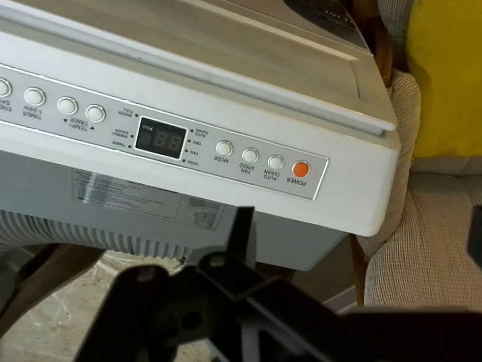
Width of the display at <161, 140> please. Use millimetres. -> 40 mm
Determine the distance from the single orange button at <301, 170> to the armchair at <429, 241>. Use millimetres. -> I'd say 499 mm.
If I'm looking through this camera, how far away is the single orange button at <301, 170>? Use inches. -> 15.7 in.
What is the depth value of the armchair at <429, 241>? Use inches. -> The armchair at <429, 241> sits about 31.3 in away.
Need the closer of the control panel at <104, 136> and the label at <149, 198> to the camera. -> The nearer one is the control panel.
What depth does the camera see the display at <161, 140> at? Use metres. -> About 0.366 m.
